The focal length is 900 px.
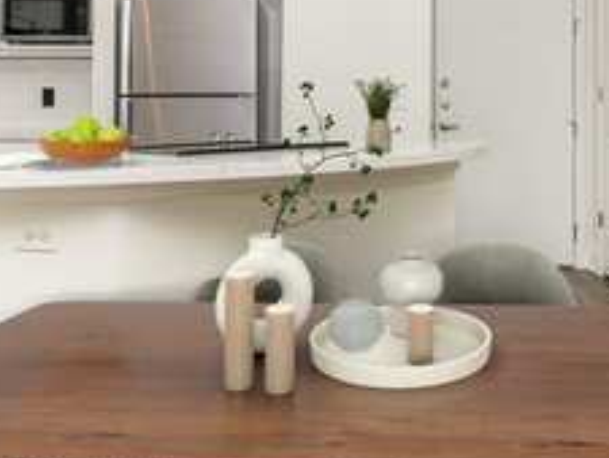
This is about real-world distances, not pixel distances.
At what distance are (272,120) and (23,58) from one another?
6.01ft

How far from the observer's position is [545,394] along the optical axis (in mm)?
1224

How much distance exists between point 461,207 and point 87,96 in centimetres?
250

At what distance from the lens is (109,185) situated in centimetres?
240

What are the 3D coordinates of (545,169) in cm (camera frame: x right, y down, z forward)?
(163, -40, 591)

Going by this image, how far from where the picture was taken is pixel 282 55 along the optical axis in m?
5.04

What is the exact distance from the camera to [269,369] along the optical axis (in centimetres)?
125

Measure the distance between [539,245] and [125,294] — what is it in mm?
4030

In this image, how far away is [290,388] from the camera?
4.13 feet

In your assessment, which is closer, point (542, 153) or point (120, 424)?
point (120, 424)

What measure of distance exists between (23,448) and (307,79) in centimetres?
403

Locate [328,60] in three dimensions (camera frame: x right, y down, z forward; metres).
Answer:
(0.15, -0.94, 4.99)

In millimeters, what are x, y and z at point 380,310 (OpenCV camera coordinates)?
(124, 126, 1427)

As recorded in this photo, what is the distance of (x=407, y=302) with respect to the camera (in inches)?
62.2

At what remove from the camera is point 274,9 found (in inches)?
205

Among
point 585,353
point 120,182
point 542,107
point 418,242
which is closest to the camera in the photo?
point 585,353

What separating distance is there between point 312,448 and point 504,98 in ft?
16.9

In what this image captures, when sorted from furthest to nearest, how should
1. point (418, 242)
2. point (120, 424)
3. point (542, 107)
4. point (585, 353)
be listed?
1. point (542, 107)
2. point (418, 242)
3. point (585, 353)
4. point (120, 424)

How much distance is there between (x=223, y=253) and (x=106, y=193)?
47 cm

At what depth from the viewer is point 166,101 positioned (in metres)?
4.89

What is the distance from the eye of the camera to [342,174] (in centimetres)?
305

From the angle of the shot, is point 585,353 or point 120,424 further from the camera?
point 585,353

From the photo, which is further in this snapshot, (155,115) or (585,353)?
(155,115)
